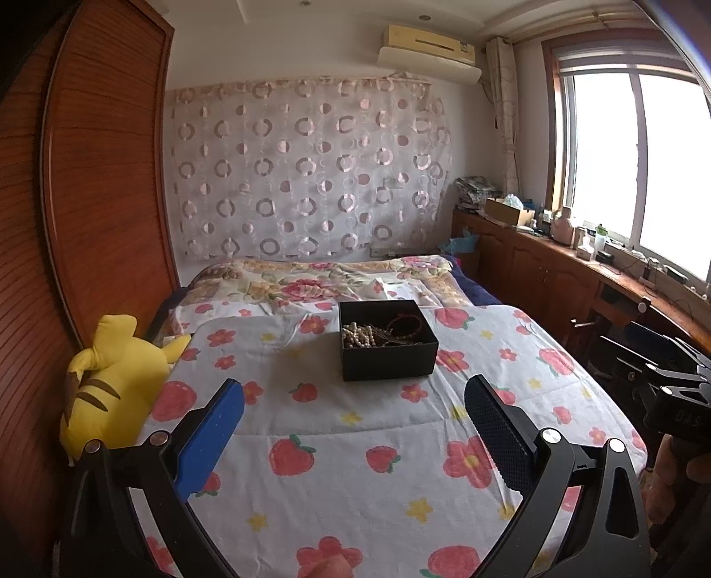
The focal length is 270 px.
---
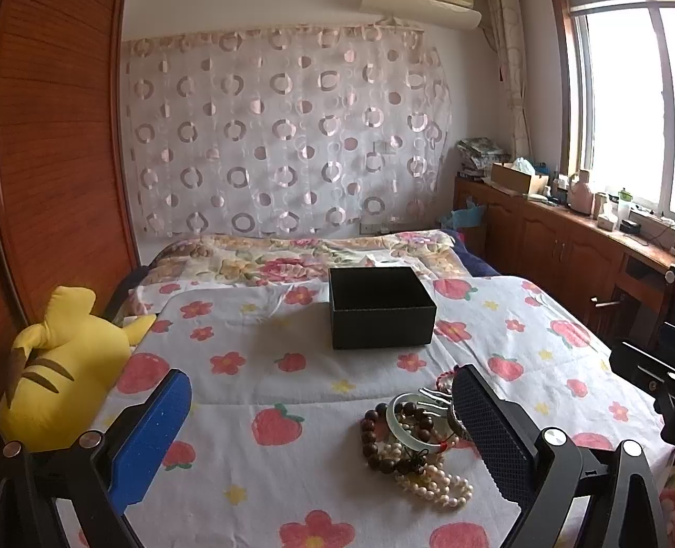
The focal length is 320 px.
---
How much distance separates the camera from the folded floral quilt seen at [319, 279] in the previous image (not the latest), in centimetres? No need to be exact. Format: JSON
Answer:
{"estimate_cm": 136}
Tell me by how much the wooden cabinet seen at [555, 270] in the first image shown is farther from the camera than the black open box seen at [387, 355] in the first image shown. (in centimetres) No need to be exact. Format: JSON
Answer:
{"estimate_cm": 91}
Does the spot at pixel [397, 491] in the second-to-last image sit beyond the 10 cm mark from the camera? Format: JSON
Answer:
{"estimate": true}
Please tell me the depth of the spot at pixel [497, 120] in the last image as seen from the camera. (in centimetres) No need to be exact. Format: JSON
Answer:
{"estimate_cm": 213}
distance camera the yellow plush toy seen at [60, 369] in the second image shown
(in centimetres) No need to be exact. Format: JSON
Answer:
{"estimate_cm": 43}
